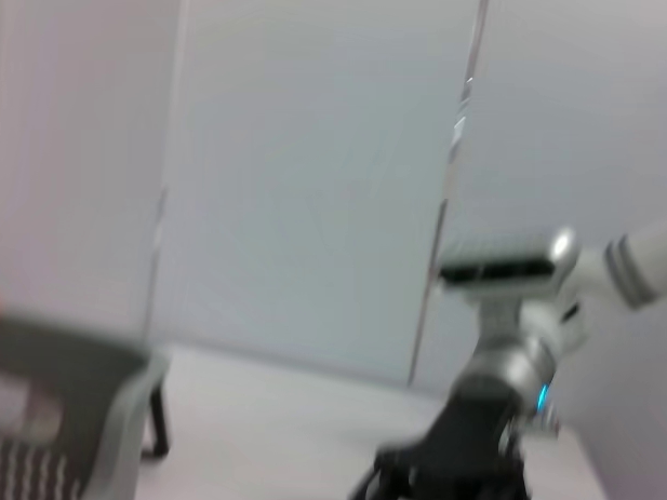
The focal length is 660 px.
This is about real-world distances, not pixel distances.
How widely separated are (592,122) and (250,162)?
0.456 metres

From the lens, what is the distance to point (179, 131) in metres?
0.933

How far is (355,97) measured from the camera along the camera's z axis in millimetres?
893

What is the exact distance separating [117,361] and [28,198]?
1.389 feet

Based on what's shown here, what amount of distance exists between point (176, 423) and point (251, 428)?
0.075m

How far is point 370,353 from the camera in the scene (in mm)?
937

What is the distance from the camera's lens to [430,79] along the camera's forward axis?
2.868 ft

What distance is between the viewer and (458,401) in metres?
0.432

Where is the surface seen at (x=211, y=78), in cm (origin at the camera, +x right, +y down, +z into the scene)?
(-16.9, -23.8, 91.5)

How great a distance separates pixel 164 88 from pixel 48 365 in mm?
593

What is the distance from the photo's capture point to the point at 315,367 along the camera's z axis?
95.2 cm

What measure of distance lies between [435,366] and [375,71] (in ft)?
1.357

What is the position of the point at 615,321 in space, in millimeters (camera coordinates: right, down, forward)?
(371, 94, 877)

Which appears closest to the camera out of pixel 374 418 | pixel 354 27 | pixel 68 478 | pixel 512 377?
pixel 68 478

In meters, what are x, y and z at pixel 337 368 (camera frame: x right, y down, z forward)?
(0.006, 0.172, 0.947)

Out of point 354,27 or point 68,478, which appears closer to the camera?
point 68,478

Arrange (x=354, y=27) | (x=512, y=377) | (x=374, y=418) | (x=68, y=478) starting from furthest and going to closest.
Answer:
(x=354, y=27)
(x=374, y=418)
(x=512, y=377)
(x=68, y=478)

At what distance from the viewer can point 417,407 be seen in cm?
80.2

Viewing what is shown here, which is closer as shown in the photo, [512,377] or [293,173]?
[512,377]

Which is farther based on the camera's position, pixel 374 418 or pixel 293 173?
pixel 293 173

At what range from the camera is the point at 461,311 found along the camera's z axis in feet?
2.989

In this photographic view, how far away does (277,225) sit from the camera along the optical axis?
3.065 ft

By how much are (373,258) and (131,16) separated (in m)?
0.433
